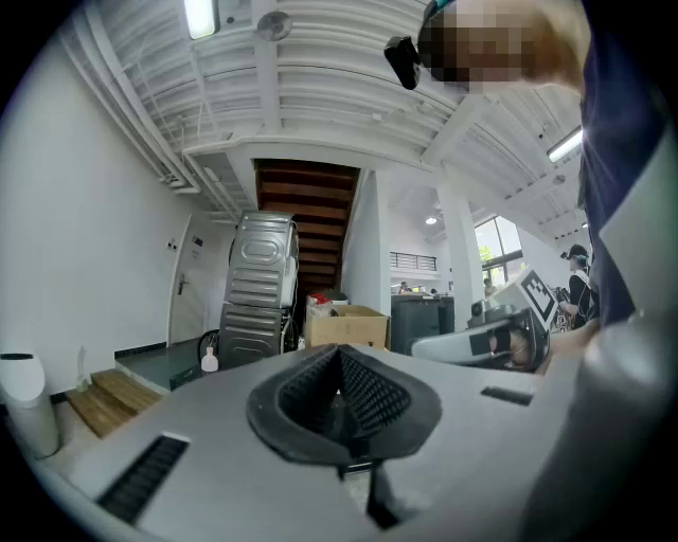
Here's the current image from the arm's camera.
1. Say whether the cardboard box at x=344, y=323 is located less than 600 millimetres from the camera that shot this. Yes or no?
No
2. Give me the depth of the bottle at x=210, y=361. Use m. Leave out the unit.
0.559
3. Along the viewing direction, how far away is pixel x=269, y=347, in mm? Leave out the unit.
1124
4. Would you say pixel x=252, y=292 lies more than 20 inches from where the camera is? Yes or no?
Yes
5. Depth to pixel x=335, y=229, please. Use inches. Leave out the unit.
93.1
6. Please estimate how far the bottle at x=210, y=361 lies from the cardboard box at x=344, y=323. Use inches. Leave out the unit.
30.2
